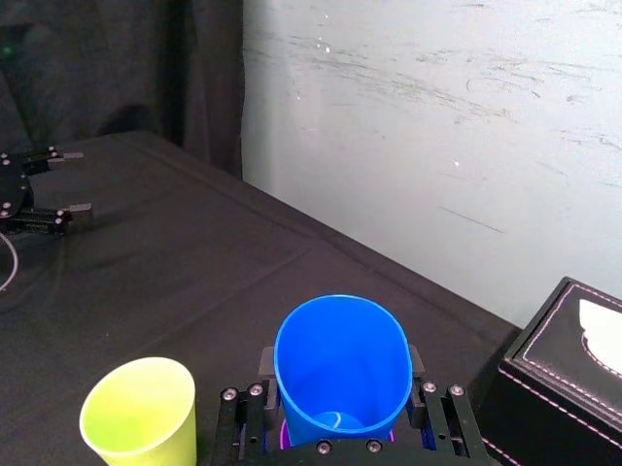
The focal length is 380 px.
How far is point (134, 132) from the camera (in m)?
0.832
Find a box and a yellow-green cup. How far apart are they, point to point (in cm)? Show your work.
Box: pixel (551, 407), depth ~ 23.3 cm
Yellow-green cup: pixel (137, 415), depth ~ 25.9 cm
Difference in the image plane ~ 26.7 cm
Depth difference = 25.9 - 23.3 = 2.6 cm
Total distance = sqrt(difference in the image plane**2 + depth difference**2) = sqrt(26.7**2 + 2.6**2) = 26.8 cm
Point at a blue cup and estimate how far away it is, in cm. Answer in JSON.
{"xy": [342, 354], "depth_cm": 18.8}
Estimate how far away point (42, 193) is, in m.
0.596
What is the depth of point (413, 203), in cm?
74.5
